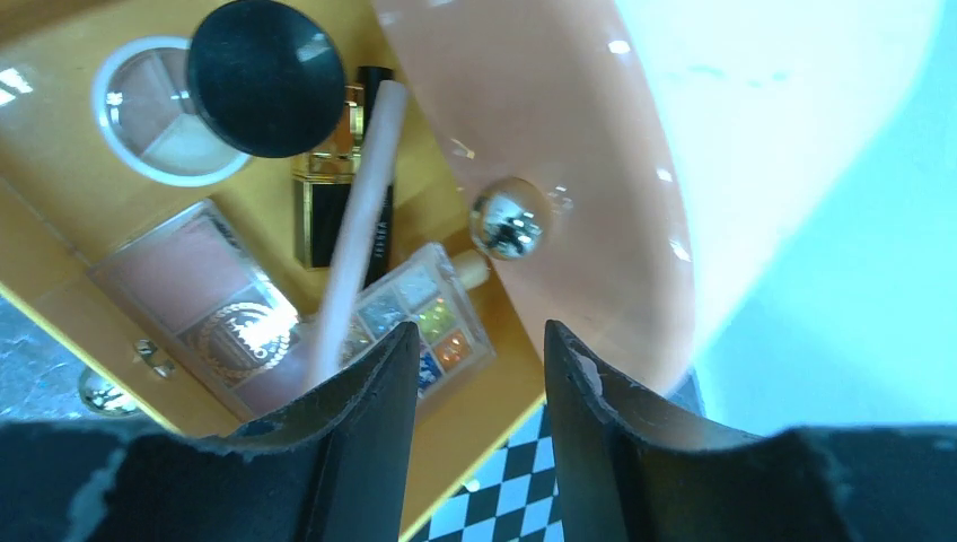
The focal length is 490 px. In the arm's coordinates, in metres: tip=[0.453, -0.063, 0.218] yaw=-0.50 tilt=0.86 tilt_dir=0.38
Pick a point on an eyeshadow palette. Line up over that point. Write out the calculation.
Eyeshadow palette: pixel (416, 296)
Where the gripper would land: (375, 281)
Gap right in the image ≈ 0.020 m
Gap up in the image ≈ -0.011 m
Image right, in the arm's axes = (cos(yaw), sin(yaw)) = (cos(-0.50), sin(-0.50)) = (0.878, -0.479)
Image up, in the arm's axes = (-sin(yaw), cos(yaw)) = (0.479, 0.878)
Move = gap right × image right + gap up × image up = 0.020 × (0.878, -0.479) + (-0.011) × (0.479, 0.878) = (0.012, -0.019) m
Goal = tip + move = (0.453, -0.063) + (0.012, -0.019) = (0.465, -0.082) m
Distance to move = √(0.012² + (-0.019)²) = 0.022 m
Lined up before moving (within 0.02 m)? 0.022 ≥ 0.02, so no
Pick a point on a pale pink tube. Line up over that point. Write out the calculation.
Pale pink tube: pixel (374, 175)
Where the gripper would land: (375, 281)
Gap right in the image ≈ 0.002 m
Gap up in the image ≈ 0.044 m
Image right, in the arm's axes = (cos(yaw), sin(yaw)) = (cos(-0.50), sin(-0.50)) = (0.878, -0.479)
Image up, in the arm's axes = (-sin(yaw), cos(yaw)) = (0.479, 0.878)
Move = gap right × image right + gap up × image up = 0.002 × (0.878, -0.479) + 0.044 × (0.479, 0.878) = (0.023, 0.038) m
Goal = tip + move = (0.453, -0.063) + (0.023, 0.038) = (0.476, -0.025) m
Distance to move = √(0.023² + 0.038²) = 0.044 m
Lined up before moving (within 0.02 m)? 0.044 ≥ 0.02, so no
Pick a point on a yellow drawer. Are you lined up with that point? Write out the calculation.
Yellow drawer: pixel (81, 206)
Where the gripper would land: (375, 281)
Gap right in the image ≈ -0.094 m
Gap up in the image ≈ 0.036 m
Image right, in the arm's axes = (cos(yaw), sin(yaw)) = (cos(-0.50), sin(-0.50)) = (0.878, -0.479)
Image up, in the arm's axes = (-sin(yaw), cos(yaw)) = (0.479, 0.878)
Move = gap right × image right + gap up × image up = -0.094 × (0.878, -0.479) + 0.036 × (0.479, 0.878) = (-0.065, 0.077) m
Goal = tip + move = (0.453, -0.063) + (-0.065, 0.077) = (0.388, 0.014) m
Distance to move = √((-0.065)² + 0.077²) = 0.101 m
Lined up (within 0.02 m)? 0.101 ≥ 0.02, so no
